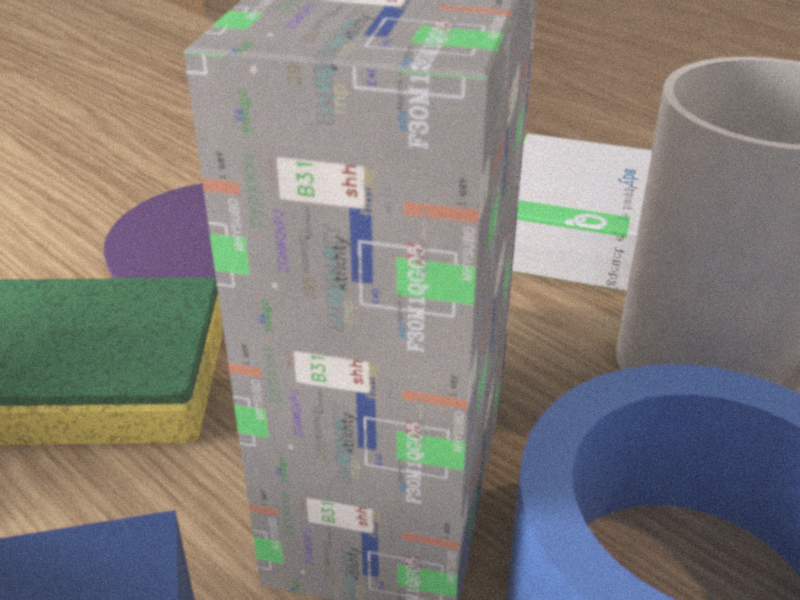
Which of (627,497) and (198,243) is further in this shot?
(198,243)

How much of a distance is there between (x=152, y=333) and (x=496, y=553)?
0.472 feet

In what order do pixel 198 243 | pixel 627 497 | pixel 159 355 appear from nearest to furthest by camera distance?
pixel 627 497 → pixel 159 355 → pixel 198 243

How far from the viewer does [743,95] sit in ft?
1.062

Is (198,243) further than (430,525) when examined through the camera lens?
Yes

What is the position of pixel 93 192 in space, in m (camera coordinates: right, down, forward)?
(-0.155, -0.055, 0.462)

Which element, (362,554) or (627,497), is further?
(627,497)

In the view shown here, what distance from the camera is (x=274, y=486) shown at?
24.2 centimetres

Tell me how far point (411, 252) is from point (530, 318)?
196 millimetres

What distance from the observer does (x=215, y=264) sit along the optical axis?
20.2cm

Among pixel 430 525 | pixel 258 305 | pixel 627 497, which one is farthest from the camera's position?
pixel 627 497

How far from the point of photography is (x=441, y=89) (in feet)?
0.545

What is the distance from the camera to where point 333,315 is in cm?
20.3

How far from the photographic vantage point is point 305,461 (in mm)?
233

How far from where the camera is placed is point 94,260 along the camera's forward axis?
0.411m

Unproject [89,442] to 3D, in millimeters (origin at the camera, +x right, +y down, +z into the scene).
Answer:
(-107, 49, 314)

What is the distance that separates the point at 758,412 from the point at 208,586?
0.554 ft

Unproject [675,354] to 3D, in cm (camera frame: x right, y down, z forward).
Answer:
(9.6, 1.9, 31.7)

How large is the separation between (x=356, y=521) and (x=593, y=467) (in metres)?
0.075

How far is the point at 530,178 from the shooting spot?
41.2 centimetres

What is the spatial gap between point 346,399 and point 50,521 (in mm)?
131

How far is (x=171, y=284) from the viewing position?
13.87 inches

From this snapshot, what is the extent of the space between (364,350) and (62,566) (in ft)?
0.290
